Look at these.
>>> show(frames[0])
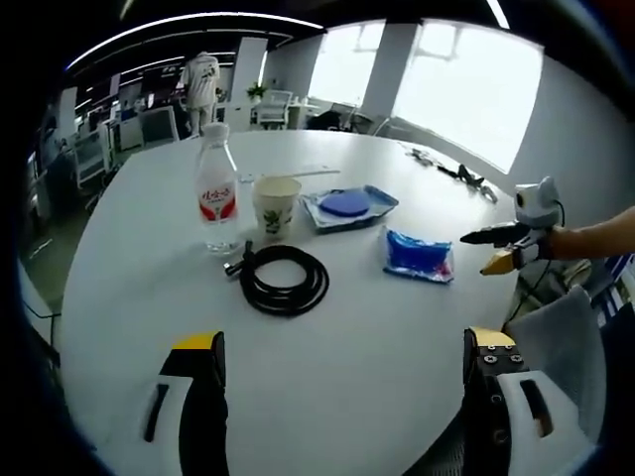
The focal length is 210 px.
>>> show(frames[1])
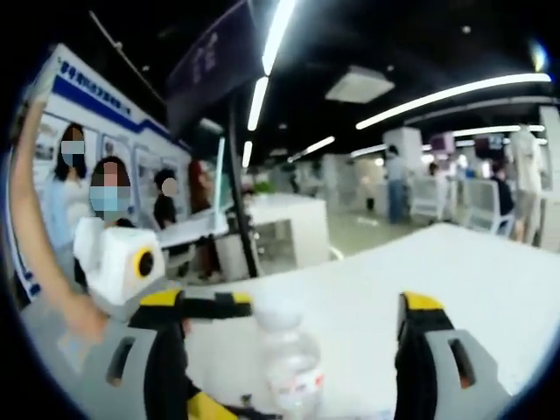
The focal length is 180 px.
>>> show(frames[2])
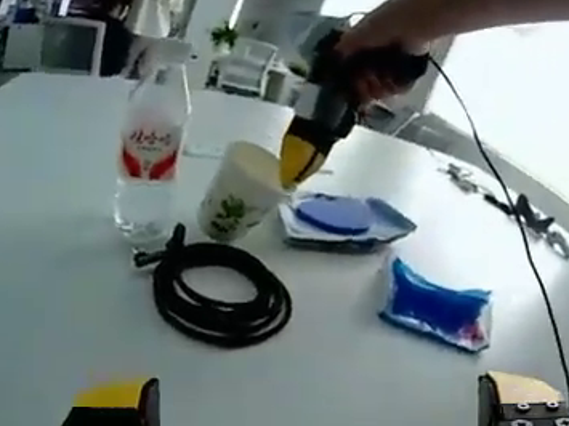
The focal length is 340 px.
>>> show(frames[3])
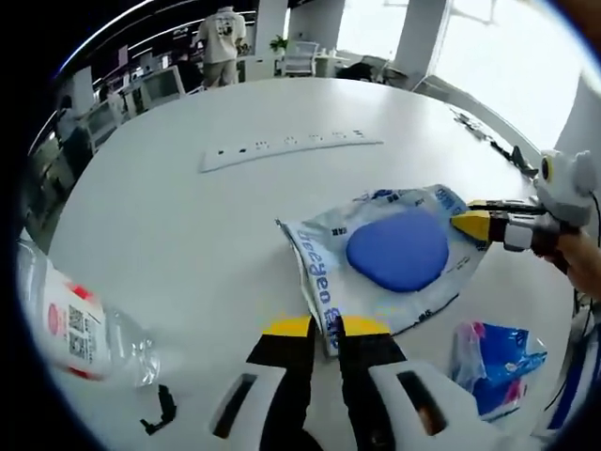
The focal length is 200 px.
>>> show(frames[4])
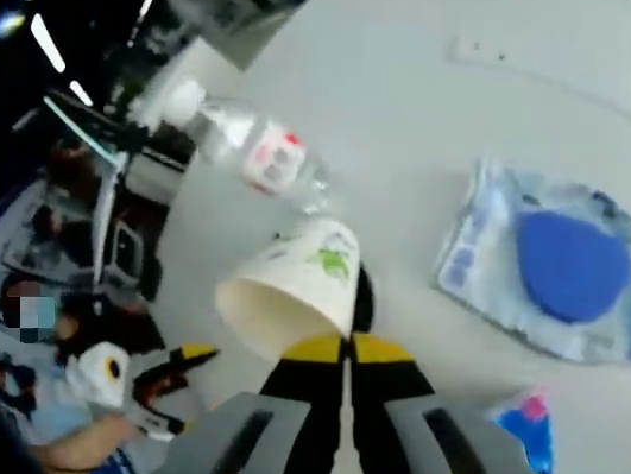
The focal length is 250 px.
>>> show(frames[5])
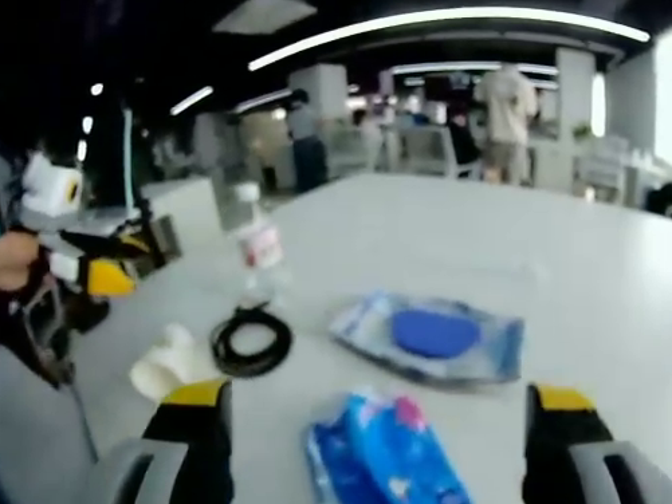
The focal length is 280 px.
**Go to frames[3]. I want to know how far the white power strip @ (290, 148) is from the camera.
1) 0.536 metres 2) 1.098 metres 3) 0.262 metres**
3

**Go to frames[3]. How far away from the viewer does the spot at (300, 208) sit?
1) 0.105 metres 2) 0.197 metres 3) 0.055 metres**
2

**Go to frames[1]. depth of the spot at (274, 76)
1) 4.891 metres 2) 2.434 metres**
2

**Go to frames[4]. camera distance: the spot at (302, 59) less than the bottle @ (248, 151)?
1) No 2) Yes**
1

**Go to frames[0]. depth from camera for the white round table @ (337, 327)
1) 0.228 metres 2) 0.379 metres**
1

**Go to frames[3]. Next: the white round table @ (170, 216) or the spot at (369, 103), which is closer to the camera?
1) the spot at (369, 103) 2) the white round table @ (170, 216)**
2

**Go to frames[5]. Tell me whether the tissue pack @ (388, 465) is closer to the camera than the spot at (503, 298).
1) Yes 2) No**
1

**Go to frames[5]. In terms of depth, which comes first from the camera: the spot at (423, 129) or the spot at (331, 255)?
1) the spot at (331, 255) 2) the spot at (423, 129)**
1

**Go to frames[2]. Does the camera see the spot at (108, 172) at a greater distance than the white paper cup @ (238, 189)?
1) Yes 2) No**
1

